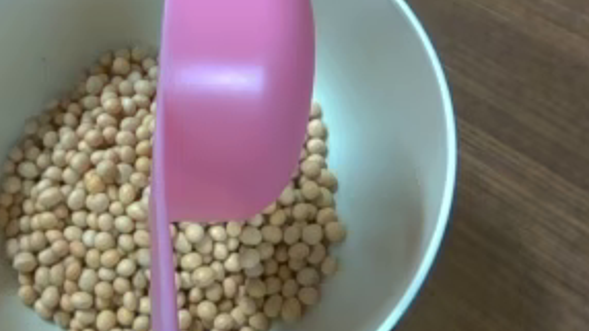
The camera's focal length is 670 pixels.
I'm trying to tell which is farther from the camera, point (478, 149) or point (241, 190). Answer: point (478, 149)
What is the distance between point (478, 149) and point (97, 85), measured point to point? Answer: 16.0 cm
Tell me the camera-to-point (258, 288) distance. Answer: 22.6 cm
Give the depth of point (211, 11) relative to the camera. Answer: 12.7 cm
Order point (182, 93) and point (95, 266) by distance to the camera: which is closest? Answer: point (182, 93)
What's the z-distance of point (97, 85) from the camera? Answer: 24.7 cm
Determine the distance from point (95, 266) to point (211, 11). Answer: 12.5 cm
